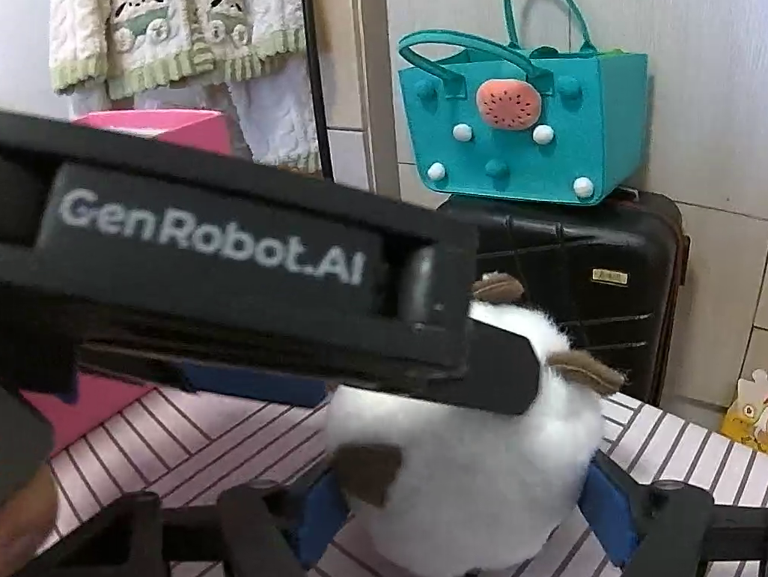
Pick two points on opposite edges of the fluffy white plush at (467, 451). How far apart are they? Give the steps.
Actual span: about 6.3 cm
Endpoints: (363, 518), (575, 384)
Apparent span = sqrt((575 - 363)^2 + (518 - 384)^2) = 251 px
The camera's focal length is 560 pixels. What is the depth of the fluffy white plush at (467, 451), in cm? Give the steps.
Distance from the camera = focal length * actual span / apparent span = 560 * 6.3 / 251 = 14.1 cm
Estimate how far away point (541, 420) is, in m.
0.132
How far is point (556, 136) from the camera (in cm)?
68.7
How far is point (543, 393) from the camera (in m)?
0.133
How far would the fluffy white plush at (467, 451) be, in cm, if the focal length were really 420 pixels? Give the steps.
Distance from the camera = focal length * actual span / apparent span = 420 * 6.3 / 251 = 10.5 cm
